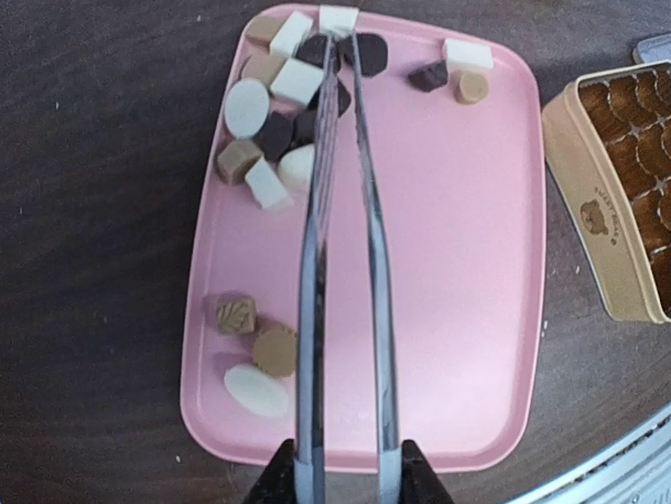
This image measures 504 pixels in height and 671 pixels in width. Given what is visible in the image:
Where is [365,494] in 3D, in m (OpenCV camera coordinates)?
(0.019, 0.158, 0.207)

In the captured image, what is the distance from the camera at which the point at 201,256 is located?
208mm

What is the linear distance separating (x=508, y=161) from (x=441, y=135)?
0.173 feet

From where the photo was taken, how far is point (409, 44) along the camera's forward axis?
0.242 metres

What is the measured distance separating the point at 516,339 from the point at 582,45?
287 mm

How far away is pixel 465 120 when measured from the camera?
0.784ft

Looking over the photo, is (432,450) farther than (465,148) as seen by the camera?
No

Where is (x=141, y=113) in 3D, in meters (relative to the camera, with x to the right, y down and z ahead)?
(-0.137, -0.099, 0.226)

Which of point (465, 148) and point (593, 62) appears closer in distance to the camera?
point (465, 148)

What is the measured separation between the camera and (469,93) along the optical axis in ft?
0.740

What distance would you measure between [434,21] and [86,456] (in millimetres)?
420

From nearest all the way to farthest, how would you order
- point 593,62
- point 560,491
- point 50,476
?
point 50,476 < point 560,491 < point 593,62

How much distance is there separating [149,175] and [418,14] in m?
0.236

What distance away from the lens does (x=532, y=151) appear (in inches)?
9.23

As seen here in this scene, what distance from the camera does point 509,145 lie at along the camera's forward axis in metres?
0.240

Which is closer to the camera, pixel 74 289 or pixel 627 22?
pixel 74 289

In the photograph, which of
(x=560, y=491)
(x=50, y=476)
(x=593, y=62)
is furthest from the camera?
(x=593, y=62)

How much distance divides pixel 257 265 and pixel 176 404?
0.103m

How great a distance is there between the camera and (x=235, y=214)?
0.721 ft

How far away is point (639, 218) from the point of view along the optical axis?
0.702ft

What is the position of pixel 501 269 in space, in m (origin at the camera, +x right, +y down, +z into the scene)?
(0.110, 0.011, 0.228)

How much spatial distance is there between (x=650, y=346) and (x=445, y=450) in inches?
8.25

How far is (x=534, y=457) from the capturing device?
8.53 inches
